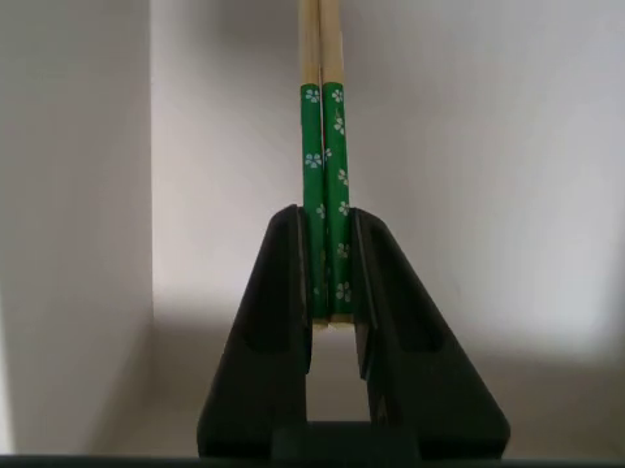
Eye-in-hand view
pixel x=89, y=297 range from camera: 204 mm
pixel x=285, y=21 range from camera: 238 mm
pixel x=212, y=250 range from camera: 277 mm
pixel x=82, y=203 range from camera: 191 mm
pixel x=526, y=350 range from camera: 289 mm
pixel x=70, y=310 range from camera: 189 mm
